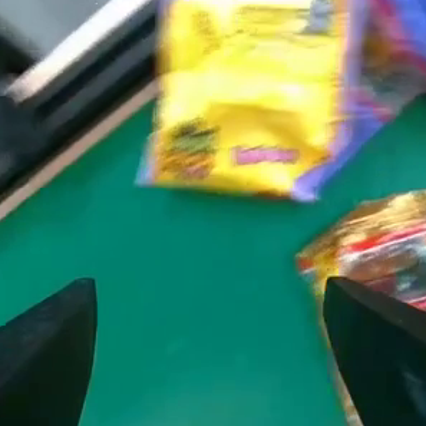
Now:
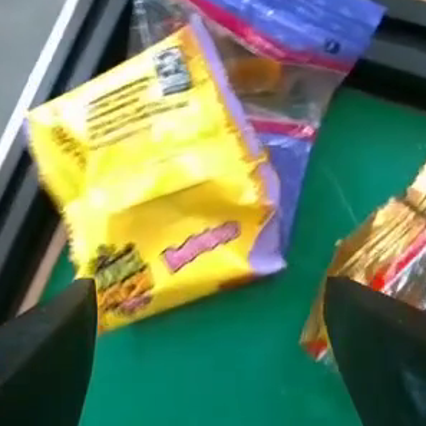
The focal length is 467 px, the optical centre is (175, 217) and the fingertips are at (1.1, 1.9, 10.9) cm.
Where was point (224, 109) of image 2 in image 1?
[339, 67]
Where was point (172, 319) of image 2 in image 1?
[210, 198]
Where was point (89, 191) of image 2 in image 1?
[205, 75]
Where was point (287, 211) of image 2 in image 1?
[337, 163]
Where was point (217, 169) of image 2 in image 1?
[307, 109]
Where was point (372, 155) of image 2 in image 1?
[416, 153]
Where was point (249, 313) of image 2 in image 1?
[269, 220]
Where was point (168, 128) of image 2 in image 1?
[291, 59]
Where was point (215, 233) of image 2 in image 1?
[280, 152]
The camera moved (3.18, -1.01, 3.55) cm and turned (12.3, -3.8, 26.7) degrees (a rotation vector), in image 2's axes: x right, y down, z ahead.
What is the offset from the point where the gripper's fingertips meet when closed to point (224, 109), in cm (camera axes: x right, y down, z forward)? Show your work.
Same point in image 1: (339, 67)
Lens distortion: small
Corrected for the turn = (339, 67) rotated by (-12.3, 3.8, -26.7) degrees = (303, 105)
Disparity in x = 303 − 224 = 79 px
Pixels from centre = 303 − 175 = 128 px
Depth = (focal length × move right − pixels from centre × move ahead) ÷ disparity = (467 × 3.18 − 128 × 3.55) ÷ 79 = (1485.06 − 454.4) ÷ 79 = 1030.66 ÷ 79 = 13.0 cm
Right of the camera = (x − centre x) × depth ÷ focal length = (224 − 175) × 13.0 ÷ 467 = 1.4 cm
Down from the camera = (y − centre y) × depth ÷ focal length = (109 − 217) × 13.0 ÷ 467 = -3.0 cm
Offset = (right, down, depth) − fingertips = (1.4, -3.0, 13.0) − (1.1, 1.9, 10.9) = (0.3, -4.9, 2.1) cm
Would closing now pinch that exact spot? no
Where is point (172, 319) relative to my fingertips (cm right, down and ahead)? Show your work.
Same point in image 1: (210, 198)
Lens distortion: small
Corrected for the turn = (210, 198) rotated by (-12.3, 3.8, -26.7) degrees = (252, 274)
Disparity in x = 252 − 172 = 80 px
Pixels from centre = 252 − 175 = 77 px
Depth = (focal length × move right − pixels from centre × move ahead) ÷ disparity = (467 × 3.18 − 77 × 3.55) ÷ 80 = (1485.06 − 273.35) ÷ 80 = 1211.71 ÷ 80 = 15.1 cm
Right of the camera = (x − centre x) × depth ÷ focal length = (172 − 175) × 15.1 ÷ 467 = -0.1 cm
Down from the camera = (y − centre y) × depth ÷ focal length = (319 − 217) × 15.1 ÷ 467 = 3.3 cm
Offset = (right, down, depth) − fingertips = (-0.1, 3.3, 15.1) − (1.1, 1.9, 10.9) = (-1.2, 1.4, 4.2) cm
Would closing now pinch that exact spot? no
